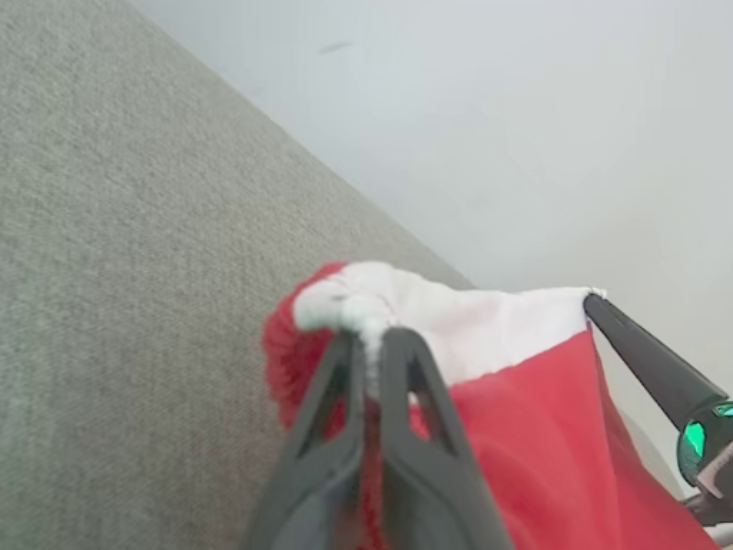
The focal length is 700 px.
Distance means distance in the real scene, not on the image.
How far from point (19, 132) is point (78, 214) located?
22 millimetres

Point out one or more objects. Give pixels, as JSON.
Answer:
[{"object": "garment", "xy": [591, 533]}]

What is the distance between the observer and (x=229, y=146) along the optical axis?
247 millimetres

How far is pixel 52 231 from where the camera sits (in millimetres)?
147

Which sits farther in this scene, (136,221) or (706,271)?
(706,271)

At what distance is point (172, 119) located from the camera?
8.71 inches

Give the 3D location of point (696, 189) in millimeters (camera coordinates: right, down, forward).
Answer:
(269, -69, 571)

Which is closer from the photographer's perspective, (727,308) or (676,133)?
(676,133)

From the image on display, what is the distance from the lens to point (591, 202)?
563 millimetres

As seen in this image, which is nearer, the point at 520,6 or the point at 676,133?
the point at 520,6

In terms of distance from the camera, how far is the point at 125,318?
150 millimetres

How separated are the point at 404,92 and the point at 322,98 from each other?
5.4 centimetres

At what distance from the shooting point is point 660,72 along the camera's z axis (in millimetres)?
492

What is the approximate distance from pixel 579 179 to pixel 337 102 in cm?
20.3

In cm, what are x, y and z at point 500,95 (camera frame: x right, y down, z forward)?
(9.2, -12.1, 48.5)

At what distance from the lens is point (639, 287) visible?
64.1 cm

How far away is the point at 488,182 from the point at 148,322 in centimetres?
41.1

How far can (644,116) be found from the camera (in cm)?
51.6
